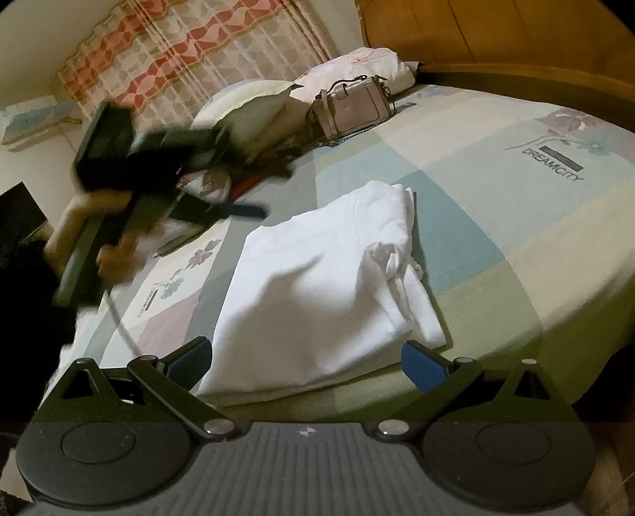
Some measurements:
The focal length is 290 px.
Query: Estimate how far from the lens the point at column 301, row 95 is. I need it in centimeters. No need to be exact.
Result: 85
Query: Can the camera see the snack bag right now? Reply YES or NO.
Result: NO
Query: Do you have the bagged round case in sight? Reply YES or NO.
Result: NO
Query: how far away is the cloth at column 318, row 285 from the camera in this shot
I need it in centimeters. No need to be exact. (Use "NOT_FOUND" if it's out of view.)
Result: 32
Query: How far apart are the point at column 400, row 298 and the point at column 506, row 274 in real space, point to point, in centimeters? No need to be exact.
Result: 9
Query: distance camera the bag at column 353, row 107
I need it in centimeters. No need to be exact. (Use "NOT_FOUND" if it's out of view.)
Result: 71
